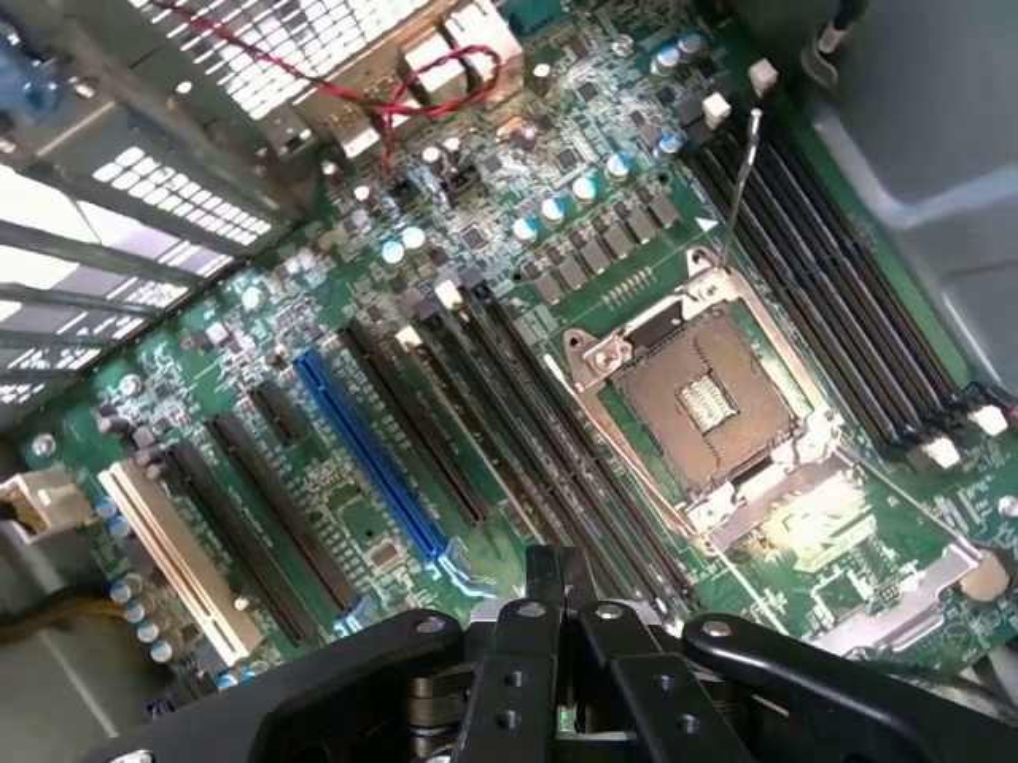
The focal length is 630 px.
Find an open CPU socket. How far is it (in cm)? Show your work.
Location: (708, 398)
Opposite edges: (642, 311), (775, 504)
Span in the image = sqrt((775 - 642)^2 + (504 - 311)^2) = 234 px
Physical span ≈ 8.8 cm
Depth = focal length * physical span / span in the image = 630 * 8.8 / 234 = 23.7 cm
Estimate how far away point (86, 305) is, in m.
0.198
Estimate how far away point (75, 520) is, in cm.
23.1
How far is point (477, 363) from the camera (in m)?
0.238
